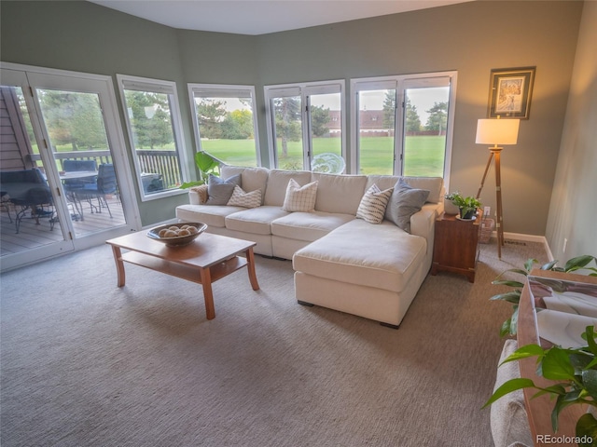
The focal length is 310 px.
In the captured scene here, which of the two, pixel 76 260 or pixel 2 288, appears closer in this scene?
pixel 2 288

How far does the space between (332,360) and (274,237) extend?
5.76ft

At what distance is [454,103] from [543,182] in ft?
4.67

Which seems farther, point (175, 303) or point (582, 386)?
point (175, 303)

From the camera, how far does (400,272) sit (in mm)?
2084

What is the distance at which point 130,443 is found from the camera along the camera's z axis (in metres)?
1.47

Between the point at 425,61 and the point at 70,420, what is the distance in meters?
4.91

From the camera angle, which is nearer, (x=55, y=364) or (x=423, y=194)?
(x=55, y=364)

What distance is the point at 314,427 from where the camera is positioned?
1.51m

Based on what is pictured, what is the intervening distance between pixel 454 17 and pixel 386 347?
3.99 metres

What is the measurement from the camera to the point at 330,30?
15.1 ft

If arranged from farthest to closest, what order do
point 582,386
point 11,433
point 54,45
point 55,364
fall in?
point 54,45
point 55,364
point 11,433
point 582,386

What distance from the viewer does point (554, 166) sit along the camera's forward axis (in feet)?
11.8

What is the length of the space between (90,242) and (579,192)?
5397 mm

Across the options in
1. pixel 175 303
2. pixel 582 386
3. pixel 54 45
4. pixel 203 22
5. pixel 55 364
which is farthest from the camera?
pixel 203 22

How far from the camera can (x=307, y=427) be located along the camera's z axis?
1.51 m

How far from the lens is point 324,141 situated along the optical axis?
5164mm

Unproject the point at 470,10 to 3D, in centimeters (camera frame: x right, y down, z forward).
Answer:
(204, -253, 368)

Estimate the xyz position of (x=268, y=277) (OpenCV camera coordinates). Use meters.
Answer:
(-0.31, 0.55, 3.12)

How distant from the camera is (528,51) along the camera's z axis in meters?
3.49

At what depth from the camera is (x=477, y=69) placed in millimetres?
3787

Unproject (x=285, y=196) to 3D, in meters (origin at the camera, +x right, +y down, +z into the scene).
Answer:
(-0.16, -0.34, 3.88)

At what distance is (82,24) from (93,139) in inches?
52.7
